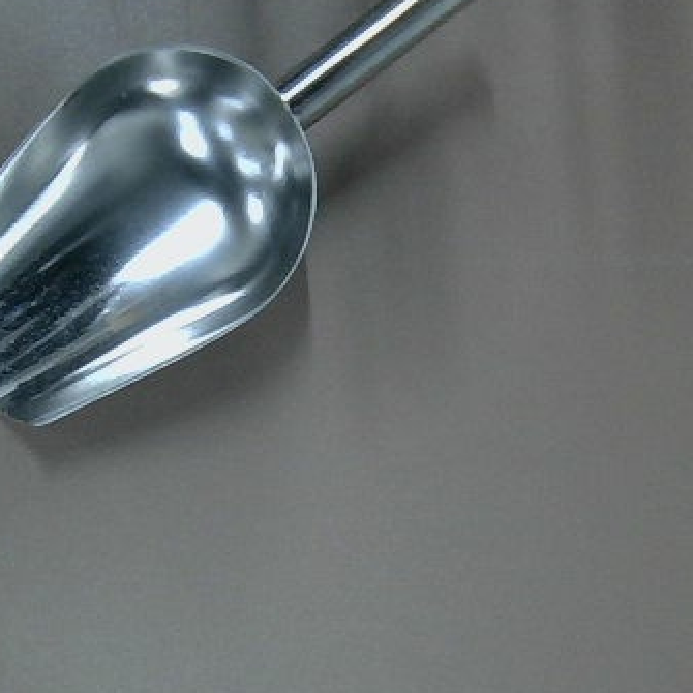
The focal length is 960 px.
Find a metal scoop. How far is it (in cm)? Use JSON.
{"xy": [121, 230], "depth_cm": 33.5}
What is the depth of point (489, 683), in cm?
37.2
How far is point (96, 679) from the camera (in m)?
0.363
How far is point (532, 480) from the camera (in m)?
0.372
